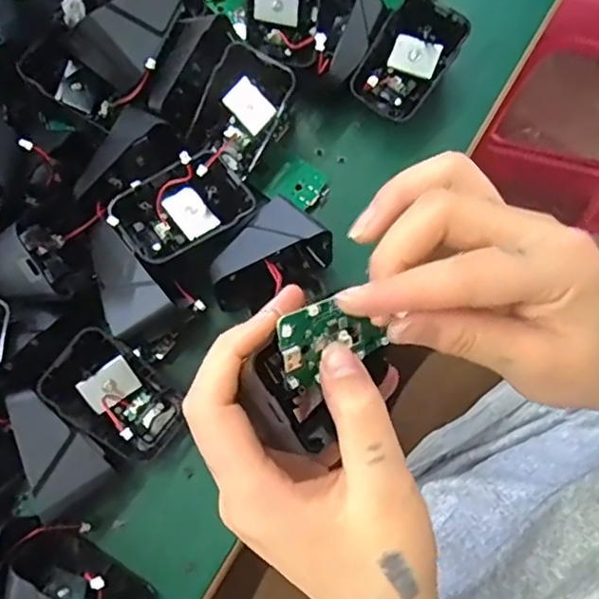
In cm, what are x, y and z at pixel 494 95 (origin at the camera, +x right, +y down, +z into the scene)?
(12.3, -12.9, 38.0)

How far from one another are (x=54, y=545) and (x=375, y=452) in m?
0.19

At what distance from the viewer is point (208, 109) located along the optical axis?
351 mm

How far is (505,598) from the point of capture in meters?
0.31

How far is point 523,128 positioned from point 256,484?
3.876 ft

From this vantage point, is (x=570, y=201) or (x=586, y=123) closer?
(x=570, y=201)

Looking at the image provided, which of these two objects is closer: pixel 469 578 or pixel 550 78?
pixel 469 578

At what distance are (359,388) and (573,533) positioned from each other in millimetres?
182

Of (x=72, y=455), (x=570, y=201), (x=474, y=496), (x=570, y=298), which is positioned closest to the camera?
(x=570, y=298)

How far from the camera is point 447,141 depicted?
0.38 m

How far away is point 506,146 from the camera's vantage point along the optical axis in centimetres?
97.6

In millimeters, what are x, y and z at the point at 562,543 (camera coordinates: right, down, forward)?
(139, 129, 316)

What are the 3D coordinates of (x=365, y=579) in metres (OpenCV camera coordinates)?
(0.024, 0.100, 0.213)

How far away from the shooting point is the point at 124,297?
0.30m

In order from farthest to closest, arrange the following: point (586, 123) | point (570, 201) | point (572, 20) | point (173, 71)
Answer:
1. point (586, 123)
2. point (570, 201)
3. point (572, 20)
4. point (173, 71)

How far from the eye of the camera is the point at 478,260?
0.692 ft

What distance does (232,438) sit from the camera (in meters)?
0.21

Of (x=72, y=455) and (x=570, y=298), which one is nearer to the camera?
(x=570, y=298)

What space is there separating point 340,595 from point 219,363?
9.5 centimetres

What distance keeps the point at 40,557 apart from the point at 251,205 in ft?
0.68

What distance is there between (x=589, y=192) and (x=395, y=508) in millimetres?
943

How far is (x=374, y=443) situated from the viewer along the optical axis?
209 millimetres

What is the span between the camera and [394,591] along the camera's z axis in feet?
0.70
